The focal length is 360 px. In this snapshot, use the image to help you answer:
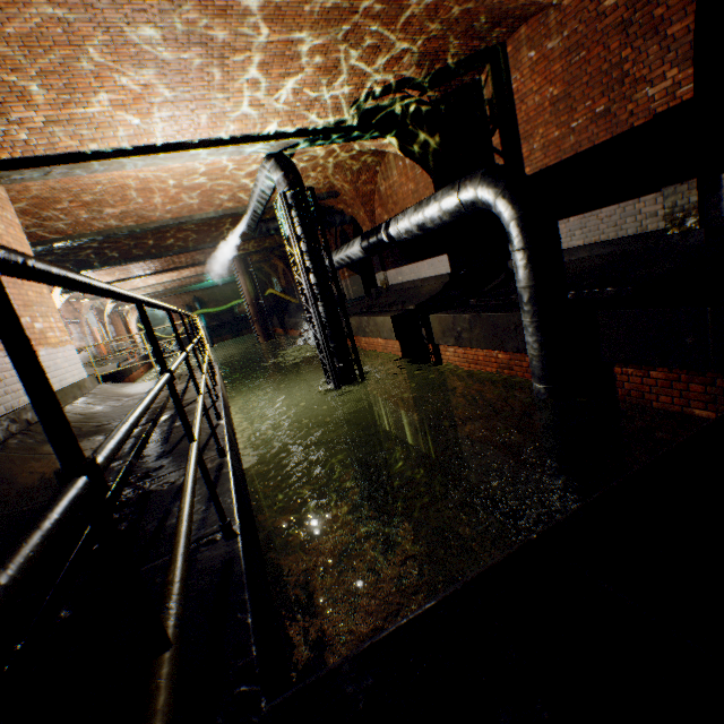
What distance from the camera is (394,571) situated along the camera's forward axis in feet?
26.0

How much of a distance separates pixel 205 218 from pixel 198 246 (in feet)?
16.0

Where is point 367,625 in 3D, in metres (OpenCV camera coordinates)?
(0.09, 4.77, 6.56)

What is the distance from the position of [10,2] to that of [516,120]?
7714 millimetres

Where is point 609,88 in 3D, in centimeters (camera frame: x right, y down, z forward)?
(390, -432, 572)

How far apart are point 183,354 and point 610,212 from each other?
7.14 metres

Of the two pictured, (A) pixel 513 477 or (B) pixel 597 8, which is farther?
(A) pixel 513 477

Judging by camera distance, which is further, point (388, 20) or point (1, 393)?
point (388, 20)

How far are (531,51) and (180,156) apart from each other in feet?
22.4

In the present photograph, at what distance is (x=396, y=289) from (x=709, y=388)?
10.6m

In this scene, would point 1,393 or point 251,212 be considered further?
point 251,212

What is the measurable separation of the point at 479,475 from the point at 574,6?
333 inches

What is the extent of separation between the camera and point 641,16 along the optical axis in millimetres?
4766

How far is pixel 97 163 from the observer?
21.2 ft

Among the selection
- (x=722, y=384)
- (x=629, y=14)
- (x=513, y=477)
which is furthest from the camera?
(x=513, y=477)

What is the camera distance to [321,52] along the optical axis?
5852 mm

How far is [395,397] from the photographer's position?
11641 millimetres

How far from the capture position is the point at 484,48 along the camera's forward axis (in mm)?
6996

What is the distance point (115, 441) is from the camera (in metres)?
0.75

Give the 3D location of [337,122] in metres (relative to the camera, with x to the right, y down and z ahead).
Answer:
(-0.52, -5.15, 7.79)

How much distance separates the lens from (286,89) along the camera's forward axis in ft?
21.2

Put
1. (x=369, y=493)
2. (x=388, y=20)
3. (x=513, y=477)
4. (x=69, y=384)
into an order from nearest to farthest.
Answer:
(x=388, y=20) → (x=69, y=384) → (x=513, y=477) → (x=369, y=493)

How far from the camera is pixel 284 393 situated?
83.6ft
